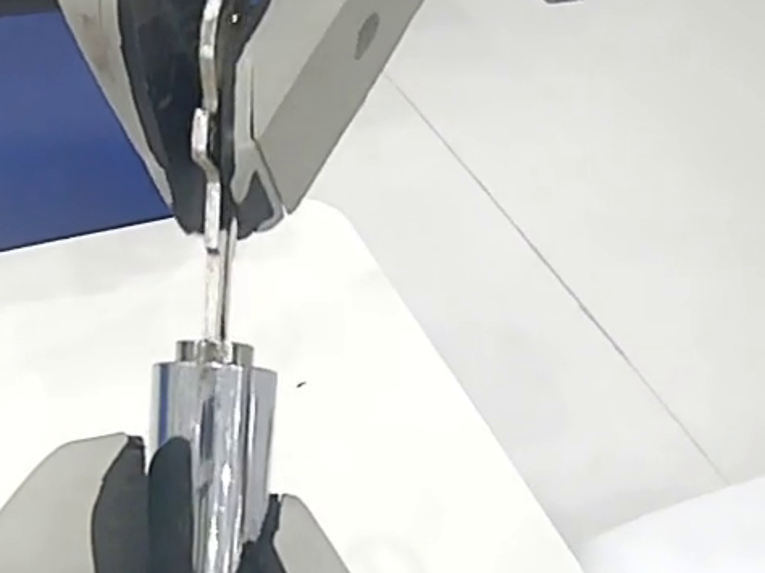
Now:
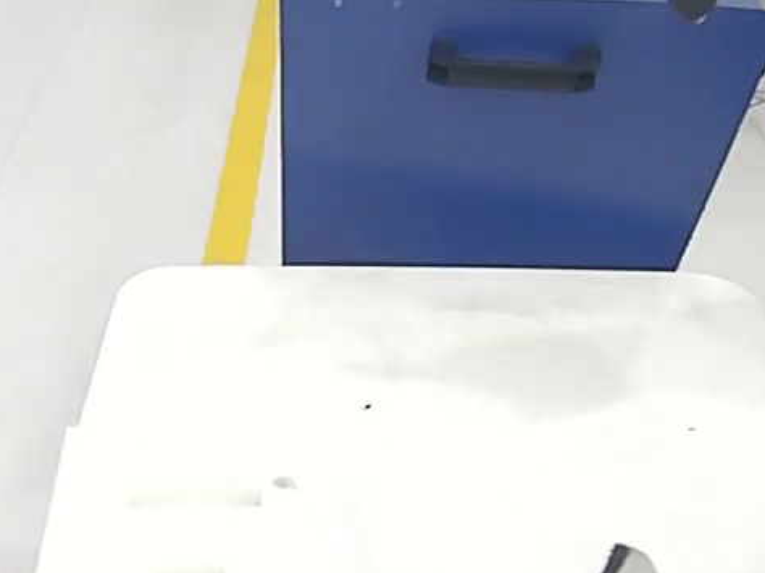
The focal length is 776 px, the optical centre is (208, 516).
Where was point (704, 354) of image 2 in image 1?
[298, 288]
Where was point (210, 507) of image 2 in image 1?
out of view
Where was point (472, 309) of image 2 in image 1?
[31, 296]
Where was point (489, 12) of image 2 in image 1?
out of view
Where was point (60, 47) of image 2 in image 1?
out of view
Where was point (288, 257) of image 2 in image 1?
out of view
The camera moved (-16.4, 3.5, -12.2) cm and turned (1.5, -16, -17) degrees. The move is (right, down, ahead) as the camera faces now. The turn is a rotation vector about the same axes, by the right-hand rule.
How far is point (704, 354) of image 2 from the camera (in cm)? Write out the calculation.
In image 1: (298, 288)
Lens distortion: too large to triangulate
Estimated depth ≈ 65.9 cm
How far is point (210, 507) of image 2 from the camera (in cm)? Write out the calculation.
In image 1: out of view, so can't triangulate
Estimated depth ≈ 55.9 cm
